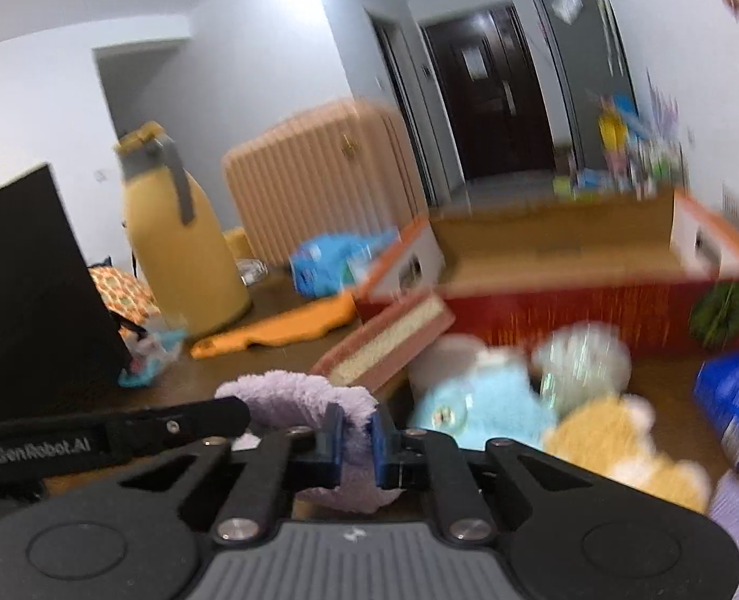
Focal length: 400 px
### Measure how much further back the box at (568, 256) is relative to the lilac towel at (297, 397). Give it in cm. No need to be exact. Spell it out.
twenty-eight centimetres

### Where along the depth axis is the surface at (643, 542), counting from the camera? Give it in cm. No need to be exact. Spell it out.
four centimetres

### Could you estimate how far the surface at (262, 360) is from the camera? Give it in cm. No need to be exact. Spell it out.
forty-three centimetres

### For this image, is the surface at (444, 484) less than 20 centimetres away from the camera?
yes

### How far away from the viewer does the surface at (149, 337) sit? Give it in cm. No need to be exact. Spell it out.
fifty-two centimetres

### Find how much deeper the surface at (427, 28) is than the surface at (100, 341) in this image. Give it in cm. No need to be exact. Spell it out.
three hundred forty-seven centimetres

### Camera-to-surface at (451, 94) range? Give it in cm. No need to be exact. Spell it out.
four hundred twenty-five centimetres

